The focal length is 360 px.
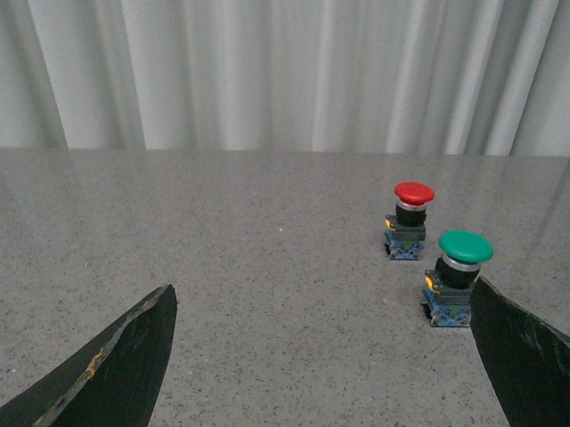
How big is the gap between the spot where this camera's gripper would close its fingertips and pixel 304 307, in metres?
0.218

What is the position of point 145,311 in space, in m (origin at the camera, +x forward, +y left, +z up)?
(0.082, 0.032, -0.022)

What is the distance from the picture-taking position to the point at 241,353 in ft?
0.881

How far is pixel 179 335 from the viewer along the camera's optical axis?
283mm

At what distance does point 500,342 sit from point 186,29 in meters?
0.661

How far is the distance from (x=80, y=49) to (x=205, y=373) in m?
0.608

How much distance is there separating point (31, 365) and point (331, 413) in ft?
0.715

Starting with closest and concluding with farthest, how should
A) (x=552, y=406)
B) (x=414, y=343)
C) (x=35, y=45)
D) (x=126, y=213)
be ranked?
(x=552, y=406), (x=414, y=343), (x=126, y=213), (x=35, y=45)

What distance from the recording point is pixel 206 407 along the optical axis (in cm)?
23.0

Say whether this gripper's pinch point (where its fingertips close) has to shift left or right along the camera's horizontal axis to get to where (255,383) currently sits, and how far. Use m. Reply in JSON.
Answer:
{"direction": "left", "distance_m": 0.029}

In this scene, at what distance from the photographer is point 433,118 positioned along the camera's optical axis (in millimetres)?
667

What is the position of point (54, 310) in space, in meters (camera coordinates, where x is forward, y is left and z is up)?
(0.306, 0.200, -0.080)

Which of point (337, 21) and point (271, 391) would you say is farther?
point (337, 21)

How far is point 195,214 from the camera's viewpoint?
45.8 centimetres

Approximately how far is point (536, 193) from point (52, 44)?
0.807 meters

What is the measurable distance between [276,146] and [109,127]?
323 mm

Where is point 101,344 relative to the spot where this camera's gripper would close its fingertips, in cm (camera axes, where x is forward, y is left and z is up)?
(-2.9, 4.7, -0.5)

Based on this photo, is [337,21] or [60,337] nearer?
[60,337]

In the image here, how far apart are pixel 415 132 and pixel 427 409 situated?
0.548 m

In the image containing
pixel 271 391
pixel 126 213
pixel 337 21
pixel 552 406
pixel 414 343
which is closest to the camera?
pixel 552 406

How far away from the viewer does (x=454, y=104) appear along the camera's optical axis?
2.112 feet

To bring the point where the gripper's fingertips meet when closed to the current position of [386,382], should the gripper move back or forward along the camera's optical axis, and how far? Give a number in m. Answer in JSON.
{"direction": "forward", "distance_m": 0.146}

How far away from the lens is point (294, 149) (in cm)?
69.0

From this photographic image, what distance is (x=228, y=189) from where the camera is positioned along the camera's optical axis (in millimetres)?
528

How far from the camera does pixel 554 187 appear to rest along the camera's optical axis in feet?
1.804

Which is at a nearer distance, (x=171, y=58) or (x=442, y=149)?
(x=171, y=58)

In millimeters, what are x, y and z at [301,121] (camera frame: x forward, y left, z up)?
(661, -31, 181)
